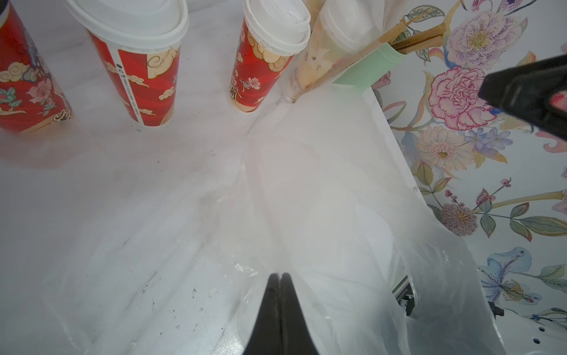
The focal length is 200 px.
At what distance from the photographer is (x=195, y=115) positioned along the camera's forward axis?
1.104 feet

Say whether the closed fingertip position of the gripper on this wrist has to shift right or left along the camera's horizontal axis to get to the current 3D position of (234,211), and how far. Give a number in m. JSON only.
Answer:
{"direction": "left", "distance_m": 0.074}

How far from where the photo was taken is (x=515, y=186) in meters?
0.465

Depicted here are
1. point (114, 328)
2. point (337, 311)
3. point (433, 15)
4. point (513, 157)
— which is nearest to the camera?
point (114, 328)

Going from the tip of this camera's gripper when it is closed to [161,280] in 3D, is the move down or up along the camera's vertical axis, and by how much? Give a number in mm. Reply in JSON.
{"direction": "down", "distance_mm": 79}

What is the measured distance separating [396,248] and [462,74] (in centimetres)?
43.6

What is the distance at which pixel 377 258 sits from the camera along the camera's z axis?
0.399 m

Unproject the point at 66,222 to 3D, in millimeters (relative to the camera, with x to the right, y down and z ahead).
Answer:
(-250, 54, 231)

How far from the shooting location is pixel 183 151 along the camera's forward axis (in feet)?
1.023

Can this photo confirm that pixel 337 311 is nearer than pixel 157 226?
No

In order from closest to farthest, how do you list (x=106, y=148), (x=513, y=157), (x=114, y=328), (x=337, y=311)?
(x=114, y=328) → (x=106, y=148) → (x=337, y=311) → (x=513, y=157)

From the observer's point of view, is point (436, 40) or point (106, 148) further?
point (436, 40)

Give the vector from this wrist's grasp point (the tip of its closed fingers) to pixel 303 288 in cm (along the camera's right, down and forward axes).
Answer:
(3.7, 12.8, 23.4)

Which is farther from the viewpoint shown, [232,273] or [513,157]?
[513,157]

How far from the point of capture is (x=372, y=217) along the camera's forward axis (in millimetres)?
428

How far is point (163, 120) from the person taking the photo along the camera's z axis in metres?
0.291

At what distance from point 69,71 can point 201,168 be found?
0.212 m

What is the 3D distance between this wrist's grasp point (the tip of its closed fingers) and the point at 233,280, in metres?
0.231

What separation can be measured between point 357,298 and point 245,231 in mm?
234

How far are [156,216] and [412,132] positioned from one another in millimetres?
690

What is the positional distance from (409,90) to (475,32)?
16.8 cm

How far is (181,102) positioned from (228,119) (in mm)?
80

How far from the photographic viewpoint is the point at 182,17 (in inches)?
7.10

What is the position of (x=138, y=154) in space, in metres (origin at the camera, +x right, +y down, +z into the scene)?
(-0.203, -0.025, 0.283)

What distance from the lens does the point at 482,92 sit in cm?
13.8

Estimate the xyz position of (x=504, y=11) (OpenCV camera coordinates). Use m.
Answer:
(0.473, -0.318, 0.418)

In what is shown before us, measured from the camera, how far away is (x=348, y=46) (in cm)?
29.9
